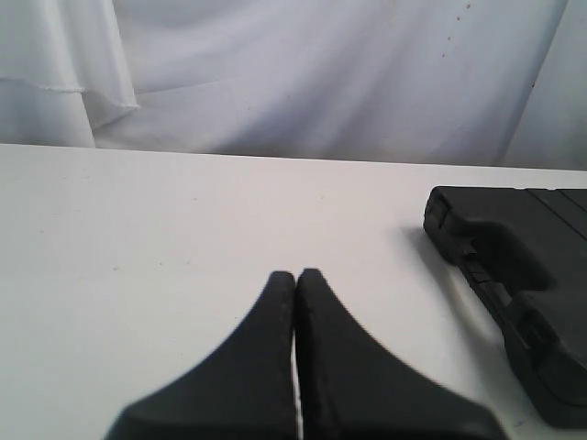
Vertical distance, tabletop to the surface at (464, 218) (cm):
6
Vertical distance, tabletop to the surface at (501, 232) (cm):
5
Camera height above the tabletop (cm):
28
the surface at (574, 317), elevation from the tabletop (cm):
6
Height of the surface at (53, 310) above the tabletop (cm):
0
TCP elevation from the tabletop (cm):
20
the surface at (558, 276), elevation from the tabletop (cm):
6
